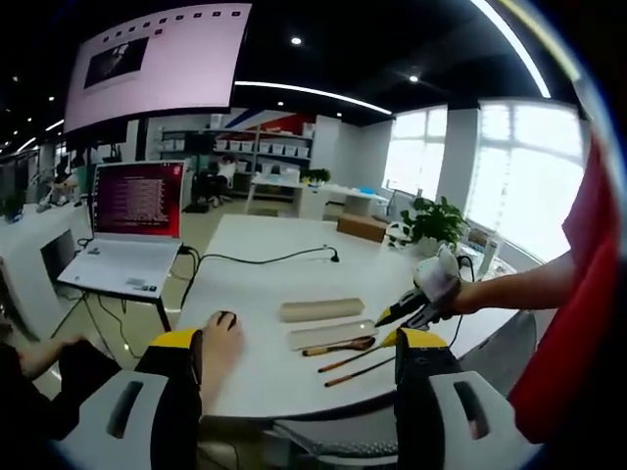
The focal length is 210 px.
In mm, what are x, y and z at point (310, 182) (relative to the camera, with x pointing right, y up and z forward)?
(45, 1011, 3710)

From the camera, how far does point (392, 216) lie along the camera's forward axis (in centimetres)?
380.9

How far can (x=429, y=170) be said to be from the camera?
10.749 ft

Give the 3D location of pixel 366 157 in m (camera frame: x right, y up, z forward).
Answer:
(1.776, 2.418, 5.710)

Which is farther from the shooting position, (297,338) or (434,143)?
(434,143)

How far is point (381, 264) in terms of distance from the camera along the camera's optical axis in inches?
35.49

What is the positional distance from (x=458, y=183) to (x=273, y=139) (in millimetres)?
4981

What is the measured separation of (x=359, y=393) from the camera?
0.32m

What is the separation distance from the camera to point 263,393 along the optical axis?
0.978 ft

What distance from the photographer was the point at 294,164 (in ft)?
18.94

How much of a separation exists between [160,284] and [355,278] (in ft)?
2.10

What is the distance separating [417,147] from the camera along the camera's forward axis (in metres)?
3.56

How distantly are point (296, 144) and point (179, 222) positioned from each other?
592.6 cm

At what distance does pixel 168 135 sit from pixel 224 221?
20.546 feet

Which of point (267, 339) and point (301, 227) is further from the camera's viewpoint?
point (301, 227)

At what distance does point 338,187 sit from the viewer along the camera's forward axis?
409.7 cm

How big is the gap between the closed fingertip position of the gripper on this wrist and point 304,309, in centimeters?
42.9

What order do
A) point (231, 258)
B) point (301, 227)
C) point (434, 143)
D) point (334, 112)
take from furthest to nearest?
point (334, 112), point (434, 143), point (301, 227), point (231, 258)

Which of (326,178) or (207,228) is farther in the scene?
(326,178)

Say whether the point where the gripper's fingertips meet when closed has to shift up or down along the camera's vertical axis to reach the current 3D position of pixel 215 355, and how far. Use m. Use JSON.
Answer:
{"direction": "down", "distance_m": 0.172}

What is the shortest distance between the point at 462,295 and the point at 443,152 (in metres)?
3.66

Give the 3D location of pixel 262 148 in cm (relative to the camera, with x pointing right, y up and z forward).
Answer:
(-129.9, 255.5, 544.1)

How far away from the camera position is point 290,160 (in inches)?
224.98

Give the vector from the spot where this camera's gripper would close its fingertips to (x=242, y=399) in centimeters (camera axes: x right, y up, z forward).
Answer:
(-11.5, -24.0, 15.2)

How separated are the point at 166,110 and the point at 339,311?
2.347 feet

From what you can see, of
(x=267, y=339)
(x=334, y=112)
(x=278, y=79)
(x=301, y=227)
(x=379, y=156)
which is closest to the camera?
(x=267, y=339)

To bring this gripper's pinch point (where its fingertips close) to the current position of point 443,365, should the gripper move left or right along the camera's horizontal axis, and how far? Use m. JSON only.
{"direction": "right", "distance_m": 0.061}
